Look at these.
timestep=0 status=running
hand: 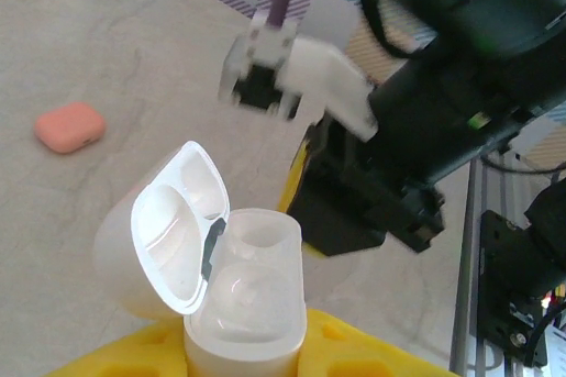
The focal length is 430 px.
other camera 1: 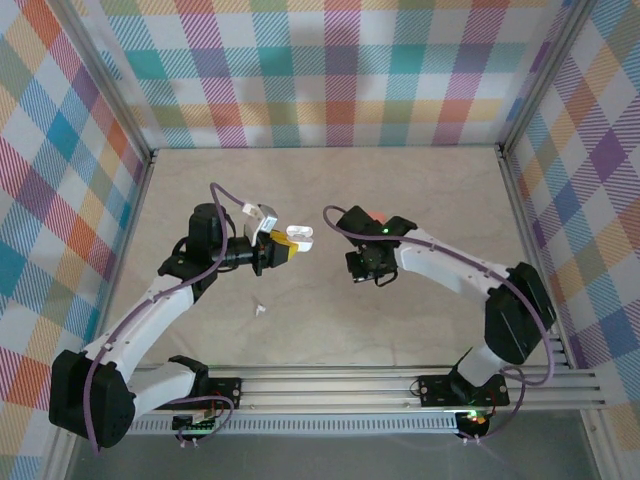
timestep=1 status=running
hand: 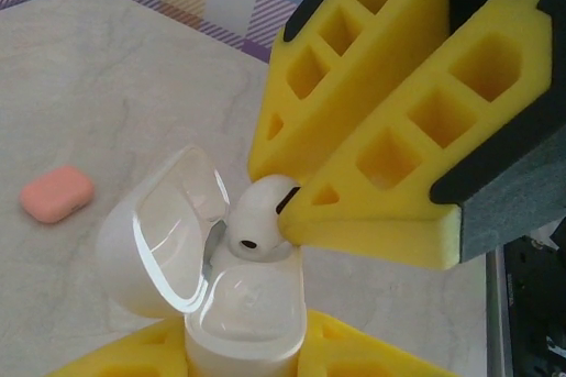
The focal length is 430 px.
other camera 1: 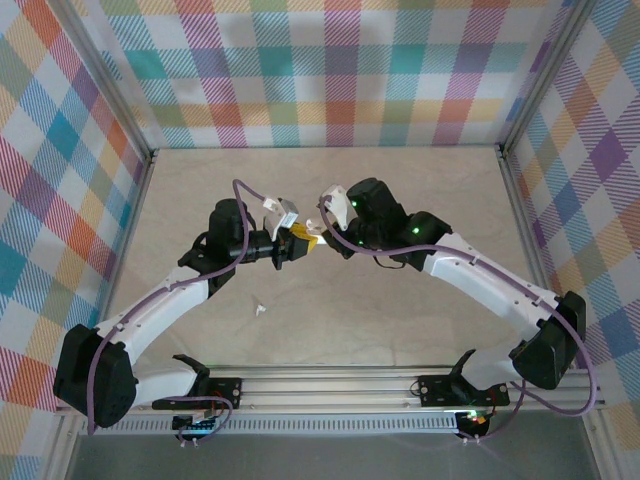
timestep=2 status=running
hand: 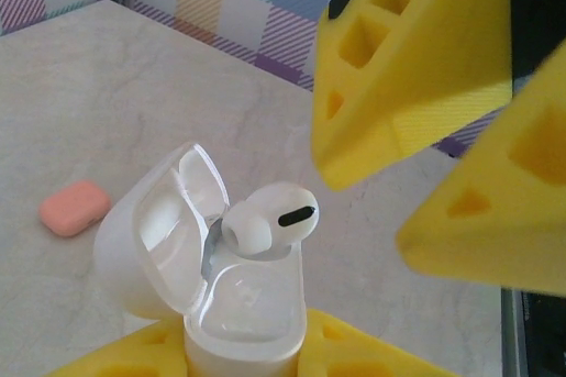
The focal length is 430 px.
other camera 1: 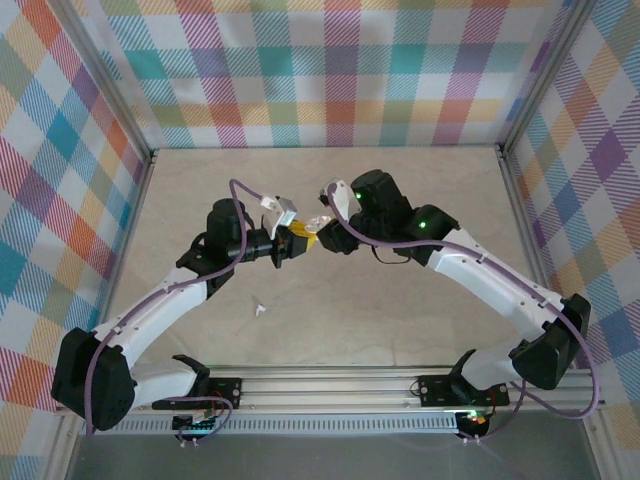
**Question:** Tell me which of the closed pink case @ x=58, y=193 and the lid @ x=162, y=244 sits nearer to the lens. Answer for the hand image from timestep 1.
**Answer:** lid

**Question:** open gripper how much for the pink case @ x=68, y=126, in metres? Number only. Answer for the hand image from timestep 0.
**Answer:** 0.061

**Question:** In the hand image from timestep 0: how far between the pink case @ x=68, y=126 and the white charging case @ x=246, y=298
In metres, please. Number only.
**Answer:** 0.352

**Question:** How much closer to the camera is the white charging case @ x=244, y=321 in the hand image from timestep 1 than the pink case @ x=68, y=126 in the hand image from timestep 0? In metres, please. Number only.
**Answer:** 0.316

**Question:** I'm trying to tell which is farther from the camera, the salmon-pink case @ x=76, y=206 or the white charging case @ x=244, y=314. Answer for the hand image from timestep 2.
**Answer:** salmon-pink case

